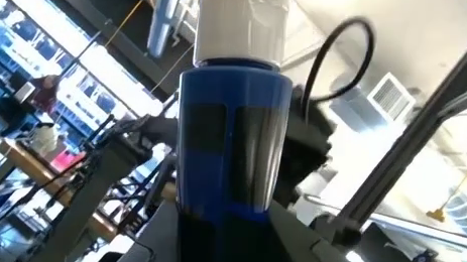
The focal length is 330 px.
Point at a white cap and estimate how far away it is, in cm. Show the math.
Position in the image: (242, 19)
Opposite edges: (197, 20), (285, 25)
Size in pixels = sqrt((285 - 197)^2 + (25 - 20)^2) = 88 px
Real size: about 2.4 cm
Depth = focal length * real size / size in pixels = 330 * 2.4 / 88 = 9.0 cm
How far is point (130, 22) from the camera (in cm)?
407.1
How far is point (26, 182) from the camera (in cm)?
263.6
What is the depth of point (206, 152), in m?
0.087
